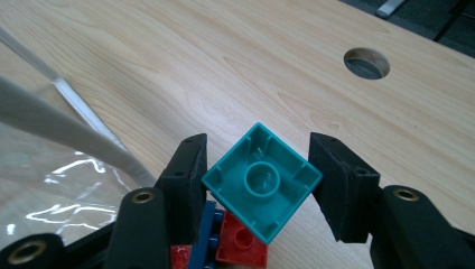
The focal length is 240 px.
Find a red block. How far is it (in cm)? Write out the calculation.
Pixel: (241, 249)
Opposite edges: (219, 235), (266, 244)
Apparent span = sqrt((266 - 219)^2 + (244 - 235)^2) = 48 px
Actual span ≈ 3.0 cm
Depth = focal length * actual span / apparent span = 240 * 3.0 / 48 = 15.0 cm
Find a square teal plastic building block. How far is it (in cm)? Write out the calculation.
Pixel: (261, 181)
Opposite edges: (226, 153), (294, 209)
Apparent span = sqrt((294 - 226)^2 + (209 - 153)^2) = 88 px
Actual span ≈ 3.1 cm
Depth = focal length * actual span / apparent span = 240 * 3.1 / 88 = 8.5 cm
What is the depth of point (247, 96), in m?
0.241
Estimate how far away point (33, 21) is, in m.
0.300
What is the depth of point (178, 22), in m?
0.299
